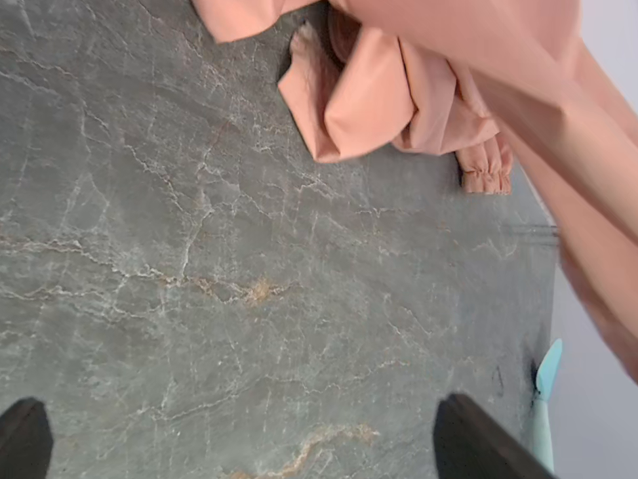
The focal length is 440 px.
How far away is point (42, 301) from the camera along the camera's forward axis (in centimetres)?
17.5

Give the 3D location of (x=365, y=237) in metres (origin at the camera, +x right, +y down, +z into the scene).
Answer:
(0.035, -0.004, 0.381)

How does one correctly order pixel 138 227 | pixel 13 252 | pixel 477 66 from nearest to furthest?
pixel 13 252, pixel 138 227, pixel 477 66

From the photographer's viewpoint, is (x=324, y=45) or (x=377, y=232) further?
(x=377, y=232)

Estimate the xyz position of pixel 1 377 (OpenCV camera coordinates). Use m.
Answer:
(-0.127, 0.052, 0.165)

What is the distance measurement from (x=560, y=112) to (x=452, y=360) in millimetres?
353

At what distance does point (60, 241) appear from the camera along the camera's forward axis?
0.18 metres

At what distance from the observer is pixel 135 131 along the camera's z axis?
8.10 inches

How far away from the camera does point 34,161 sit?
168 mm

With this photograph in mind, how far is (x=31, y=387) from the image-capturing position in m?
0.17

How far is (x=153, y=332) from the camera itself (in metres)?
0.22

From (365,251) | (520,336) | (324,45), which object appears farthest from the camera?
(520,336)

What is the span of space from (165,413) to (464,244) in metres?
0.41

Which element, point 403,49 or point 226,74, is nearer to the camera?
point 226,74

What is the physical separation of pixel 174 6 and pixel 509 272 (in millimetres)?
584

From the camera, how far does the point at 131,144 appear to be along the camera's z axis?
0.668 ft

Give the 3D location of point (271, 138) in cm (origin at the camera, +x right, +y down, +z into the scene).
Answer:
(-3.2, -6.3, 28.6)

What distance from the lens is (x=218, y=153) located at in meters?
0.25

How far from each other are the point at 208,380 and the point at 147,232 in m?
0.09

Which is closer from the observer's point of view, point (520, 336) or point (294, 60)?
point (294, 60)

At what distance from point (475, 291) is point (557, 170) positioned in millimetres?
358

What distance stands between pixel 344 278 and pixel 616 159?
188 millimetres

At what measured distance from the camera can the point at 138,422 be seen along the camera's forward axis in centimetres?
21.8
